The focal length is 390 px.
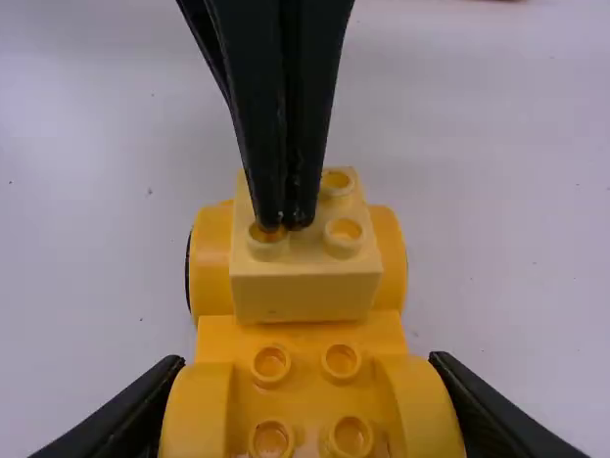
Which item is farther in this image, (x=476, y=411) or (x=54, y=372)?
(x=54, y=372)

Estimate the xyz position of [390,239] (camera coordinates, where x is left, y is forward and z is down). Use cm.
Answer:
(-2.2, 9.7, 0.3)

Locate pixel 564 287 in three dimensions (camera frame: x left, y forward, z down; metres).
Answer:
(-0.090, 0.131, 0.020)

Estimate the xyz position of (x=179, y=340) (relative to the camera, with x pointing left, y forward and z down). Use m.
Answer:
(0.037, 0.111, 0.032)

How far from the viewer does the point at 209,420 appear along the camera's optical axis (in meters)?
0.068

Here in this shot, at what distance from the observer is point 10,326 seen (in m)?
0.111

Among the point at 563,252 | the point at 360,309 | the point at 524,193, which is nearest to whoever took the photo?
the point at 360,309

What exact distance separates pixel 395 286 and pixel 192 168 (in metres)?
0.102

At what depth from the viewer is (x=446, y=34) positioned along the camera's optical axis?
10.29 inches

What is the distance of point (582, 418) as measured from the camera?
0.337 ft

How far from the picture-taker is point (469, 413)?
0.226 feet

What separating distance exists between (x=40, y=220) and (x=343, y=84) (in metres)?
0.156

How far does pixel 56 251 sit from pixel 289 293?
0.312 ft

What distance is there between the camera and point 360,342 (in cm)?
9.1

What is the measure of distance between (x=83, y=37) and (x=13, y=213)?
0.144m

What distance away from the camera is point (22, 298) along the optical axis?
11.7 cm

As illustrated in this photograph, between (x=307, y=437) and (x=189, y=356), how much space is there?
46mm

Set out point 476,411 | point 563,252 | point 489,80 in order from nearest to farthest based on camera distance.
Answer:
point 476,411 < point 563,252 < point 489,80

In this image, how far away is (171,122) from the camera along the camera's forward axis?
179 mm

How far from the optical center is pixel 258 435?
7.5 cm

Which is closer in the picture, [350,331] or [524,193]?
[350,331]

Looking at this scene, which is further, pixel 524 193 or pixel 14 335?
pixel 524 193

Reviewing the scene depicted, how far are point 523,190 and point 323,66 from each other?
136 millimetres
